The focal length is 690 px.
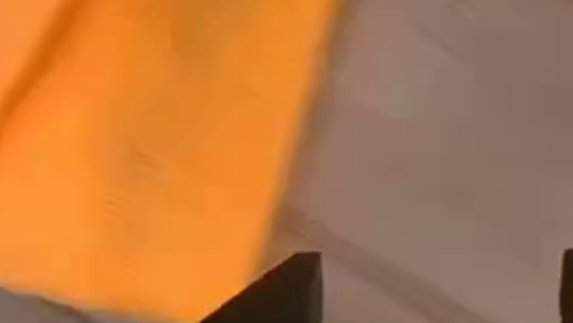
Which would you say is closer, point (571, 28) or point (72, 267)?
point (571, 28)

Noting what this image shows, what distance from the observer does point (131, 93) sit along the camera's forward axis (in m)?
0.19

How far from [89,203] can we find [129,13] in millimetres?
52

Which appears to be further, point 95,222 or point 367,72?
point 95,222

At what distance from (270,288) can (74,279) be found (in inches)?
4.77

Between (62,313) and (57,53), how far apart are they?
0.08 metres

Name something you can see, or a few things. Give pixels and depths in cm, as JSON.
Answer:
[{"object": "folded orange microfiber towel", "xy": [78, 32], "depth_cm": 18.4}]

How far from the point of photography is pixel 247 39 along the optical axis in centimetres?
17.5

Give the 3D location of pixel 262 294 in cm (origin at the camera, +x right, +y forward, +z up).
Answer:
(-0.3, 8.7, -1.7)

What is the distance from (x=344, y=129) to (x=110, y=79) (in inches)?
2.47

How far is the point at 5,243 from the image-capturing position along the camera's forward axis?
19.4 centimetres

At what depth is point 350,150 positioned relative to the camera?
7.00 inches

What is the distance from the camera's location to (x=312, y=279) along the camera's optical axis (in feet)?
0.31

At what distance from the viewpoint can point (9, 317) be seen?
0.740 feet

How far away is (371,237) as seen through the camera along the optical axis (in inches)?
7.10

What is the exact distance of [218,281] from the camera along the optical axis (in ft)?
0.63

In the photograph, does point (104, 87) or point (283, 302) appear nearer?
point (283, 302)

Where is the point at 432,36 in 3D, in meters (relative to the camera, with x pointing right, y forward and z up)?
(0.036, 0.165, 0.031)
